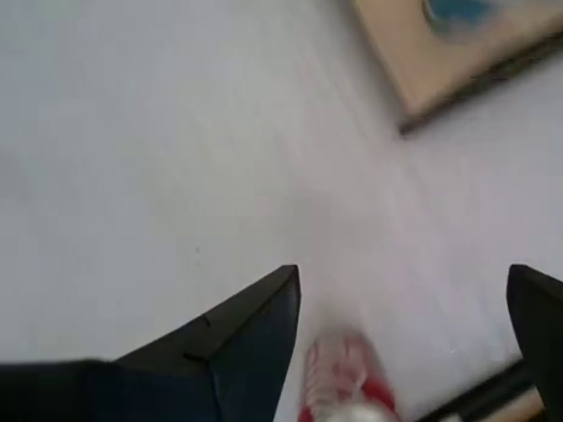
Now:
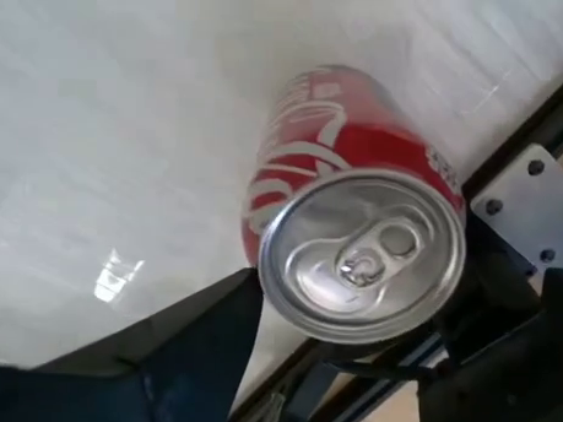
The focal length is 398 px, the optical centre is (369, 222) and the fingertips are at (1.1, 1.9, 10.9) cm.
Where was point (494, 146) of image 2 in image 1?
[428, 410]
